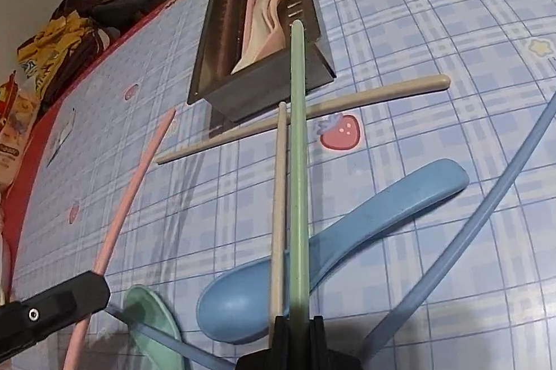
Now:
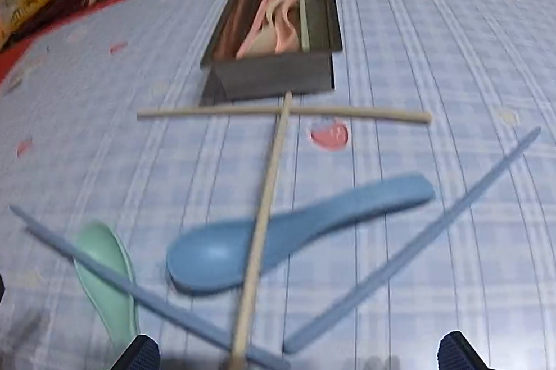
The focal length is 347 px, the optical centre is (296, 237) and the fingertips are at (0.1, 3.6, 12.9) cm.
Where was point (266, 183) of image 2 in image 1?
[276, 213]
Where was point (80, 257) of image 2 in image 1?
[133, 322]
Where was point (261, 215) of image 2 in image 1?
[274, 252]
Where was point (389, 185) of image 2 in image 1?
[410, 181]
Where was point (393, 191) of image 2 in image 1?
[415, 191]
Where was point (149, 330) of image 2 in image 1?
out of view
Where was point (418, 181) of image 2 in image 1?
[445, 167]
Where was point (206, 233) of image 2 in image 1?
[226, 282]
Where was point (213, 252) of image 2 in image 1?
[238, 300]
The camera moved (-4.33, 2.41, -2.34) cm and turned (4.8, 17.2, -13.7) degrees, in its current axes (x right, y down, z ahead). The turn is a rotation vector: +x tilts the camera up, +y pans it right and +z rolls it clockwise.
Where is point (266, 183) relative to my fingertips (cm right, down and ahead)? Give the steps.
Match in image 1: (276, 213)
Lens distortion: small
With the camera's turn undone = (276, 213) rotated by (-4.8, -17.2, 13.7) degrees = (171, 224)
Disparity in x = 171 − 266 = -95 px
Pixels from centre = 171 − 296 = -125 px
Depth = (focal length × move right − pixels from centre × move ahead) ÷ disparity = (347 × (-4.33) − (-125) × (-2.34)) ÷ (-95) = (-1502.51 − 292.5) ÷ (-95) = -1795.01 ÷ (-95) = 18.9 cm
Right of the camera = (x − centre x) × depth ÷ focal length = (266 − 296) × 18.9 ÷ 347 = -1.6 cm
Down from the camera = (y − centre y) × depth ÷ focal length = (183 − 237) × 18.9 ÷ 347 = -2.9 cm
From the fingertips = (right, down, depth) − fingertips = (-1.6, -2.9, 18.9) − (0.1, 3.6, 12.9) = (-1.7, -6.5, 6.0) cm
Would closing now pinch that exact spot? no
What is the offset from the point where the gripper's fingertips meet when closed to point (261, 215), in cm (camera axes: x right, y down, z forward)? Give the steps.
Match in image 1: (274, 252)
Lens distortion: small
With the camera's turn undone = (274, 252) rotated by (-4.8, -17.2, 13.7) degrees = (158, 264)
Disparity in x = 158 − 261 = -103 px
Pixels from centre = 158 − 296 = -138 px
Depth = (focal length × move right − pixels from centre × move ahead) ÷ disparity = (347 × (-4.33) − (-138) × (-2.34)) ÷ (-103) = (-1502.51 − 322.92) ÷ (-103) = -1825.43 ÷ (-103) = 17.7 cm
Right of the camera = (x − centre x) × depth ÷ focal length = (261 − 296) × 17.7 ÷ 347 = -1.8 cm
Down from the camera = (y − centre y) × depth ÷ focal length = (215 − 237) × 17.7 ÷ 347 = -1.1 cm
From the fingertips = (right, down, depth) − fingertips = (-1.8, -1.1, 17.7) − (0.1, 3.6, 12.9) = (-1.9, -4.7, 4.8) cm
Would closing now pinch that exact spot? no
